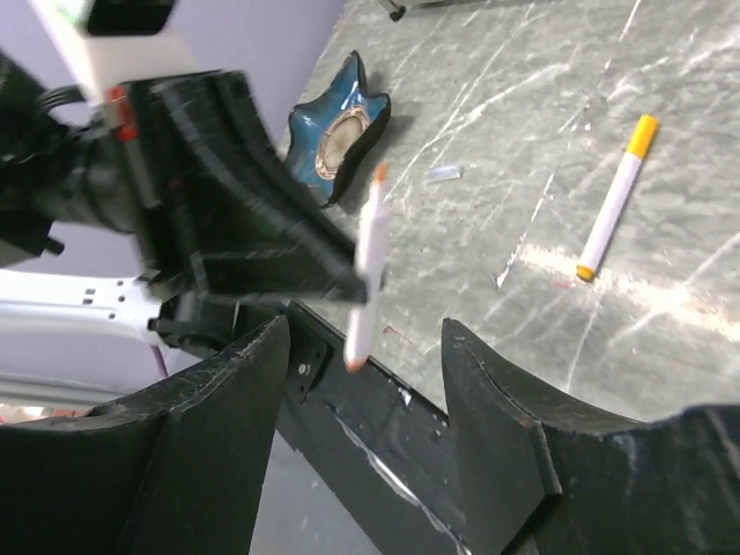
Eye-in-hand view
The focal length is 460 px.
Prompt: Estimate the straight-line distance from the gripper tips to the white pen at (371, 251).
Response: Close to 2.3 inches.

